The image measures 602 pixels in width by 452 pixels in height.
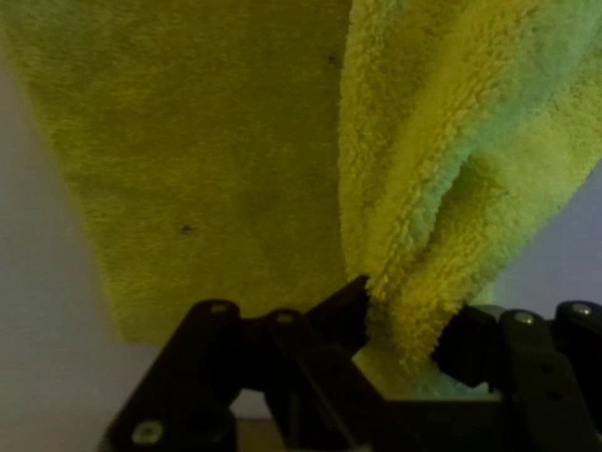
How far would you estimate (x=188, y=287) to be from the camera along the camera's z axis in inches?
10.07

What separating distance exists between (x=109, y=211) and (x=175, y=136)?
0.059 meters

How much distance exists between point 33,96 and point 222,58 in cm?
9.2

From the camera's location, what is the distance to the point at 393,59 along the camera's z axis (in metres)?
0.148

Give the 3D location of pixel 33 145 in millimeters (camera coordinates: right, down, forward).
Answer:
(-130, -39, 221)

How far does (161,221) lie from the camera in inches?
9.22

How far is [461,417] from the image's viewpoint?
0.298 feet

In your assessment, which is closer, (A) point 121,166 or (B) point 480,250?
(B) point 480,250

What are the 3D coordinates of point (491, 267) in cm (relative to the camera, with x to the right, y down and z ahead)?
(5.5, 1.2, 13.4)

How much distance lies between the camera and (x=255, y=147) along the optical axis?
20.8 centimetres

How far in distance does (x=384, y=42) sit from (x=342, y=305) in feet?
0.274

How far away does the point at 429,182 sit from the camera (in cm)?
13.7

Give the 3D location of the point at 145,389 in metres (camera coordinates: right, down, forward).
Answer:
(-0.032, 0.034, 0.094)

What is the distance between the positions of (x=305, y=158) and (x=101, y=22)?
0.330 ft

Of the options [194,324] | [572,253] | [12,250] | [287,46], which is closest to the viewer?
[194,324]

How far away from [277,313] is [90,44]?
0.480ft

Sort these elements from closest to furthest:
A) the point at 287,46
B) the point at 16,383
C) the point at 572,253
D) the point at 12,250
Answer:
the point at 287,46 < the point at 572,253 < the point at 12,250 < the point at 16,383

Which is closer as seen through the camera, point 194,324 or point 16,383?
point 194,324

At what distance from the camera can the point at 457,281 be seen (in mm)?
134

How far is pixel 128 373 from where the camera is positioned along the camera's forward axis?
30.1cm

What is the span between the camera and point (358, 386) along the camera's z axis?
0.090m

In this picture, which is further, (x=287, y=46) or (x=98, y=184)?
(x=98, y=184)

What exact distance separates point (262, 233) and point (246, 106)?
64 mm
